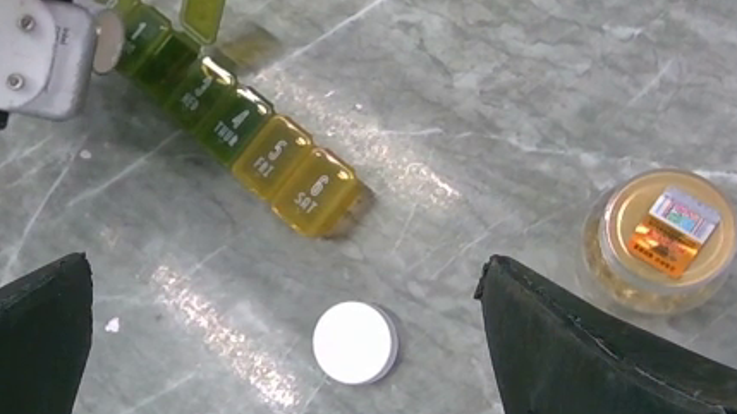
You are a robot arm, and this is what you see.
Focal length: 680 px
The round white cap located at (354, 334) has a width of 1.6 in.
